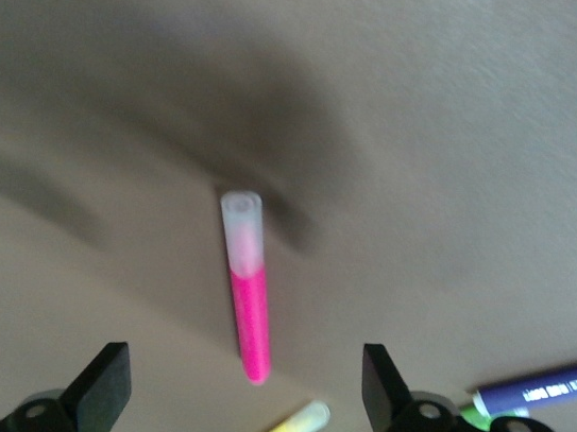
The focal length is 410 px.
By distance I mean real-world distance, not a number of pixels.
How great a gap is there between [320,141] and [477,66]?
0.05 meters

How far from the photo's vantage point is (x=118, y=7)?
0.383 feet

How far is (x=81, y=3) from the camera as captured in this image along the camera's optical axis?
116mm

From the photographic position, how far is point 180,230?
0.570 feet

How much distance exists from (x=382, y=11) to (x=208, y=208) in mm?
94

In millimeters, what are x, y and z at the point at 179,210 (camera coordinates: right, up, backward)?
(-45, 2, -167)

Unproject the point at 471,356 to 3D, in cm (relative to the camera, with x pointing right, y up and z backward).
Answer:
(10.3, -8.0, -23.6)

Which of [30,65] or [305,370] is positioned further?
[305,370]

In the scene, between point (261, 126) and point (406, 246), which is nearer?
point (261, 126)

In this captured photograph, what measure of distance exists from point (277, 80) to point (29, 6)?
76mm

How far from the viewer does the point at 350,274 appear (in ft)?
0.63

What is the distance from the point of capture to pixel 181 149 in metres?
0.15

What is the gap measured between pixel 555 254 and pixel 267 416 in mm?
211

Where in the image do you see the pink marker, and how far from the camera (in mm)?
(249, 296), 191 mm

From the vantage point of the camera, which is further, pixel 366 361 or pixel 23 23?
pixel 366 361

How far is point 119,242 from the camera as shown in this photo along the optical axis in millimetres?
178

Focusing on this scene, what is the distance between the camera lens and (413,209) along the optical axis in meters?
0.17

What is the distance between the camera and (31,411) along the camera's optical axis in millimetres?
103
